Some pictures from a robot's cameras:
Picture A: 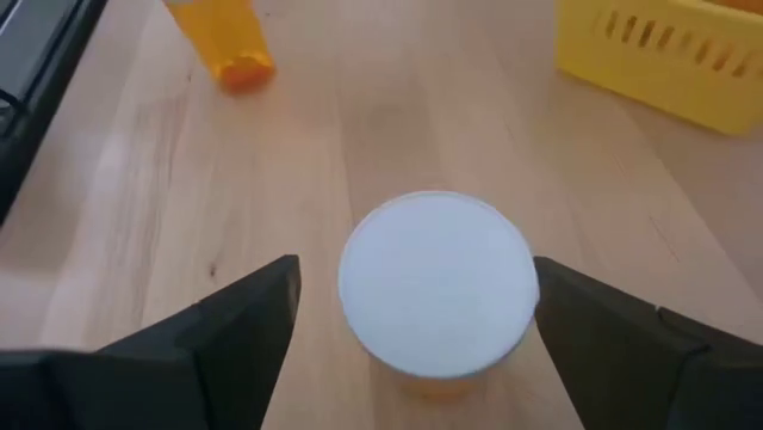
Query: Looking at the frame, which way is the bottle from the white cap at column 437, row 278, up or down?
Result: Up
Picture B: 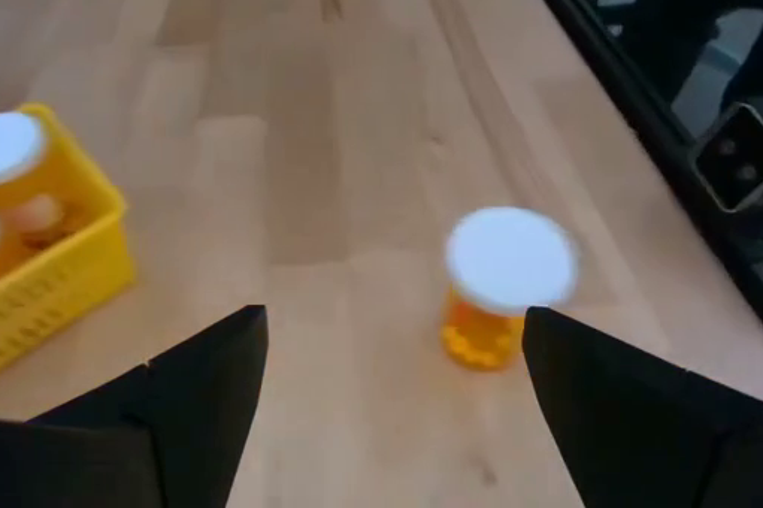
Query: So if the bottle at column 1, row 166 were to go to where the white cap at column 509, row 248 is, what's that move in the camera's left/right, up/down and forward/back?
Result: 8.3 in to the right, 1.4 in down, 1.6 in back
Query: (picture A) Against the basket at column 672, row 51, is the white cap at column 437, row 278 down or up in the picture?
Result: Down
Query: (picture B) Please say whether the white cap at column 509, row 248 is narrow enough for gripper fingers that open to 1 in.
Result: No
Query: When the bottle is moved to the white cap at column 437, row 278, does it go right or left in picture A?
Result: Right
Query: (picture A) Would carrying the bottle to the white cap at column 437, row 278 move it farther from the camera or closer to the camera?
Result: Closer
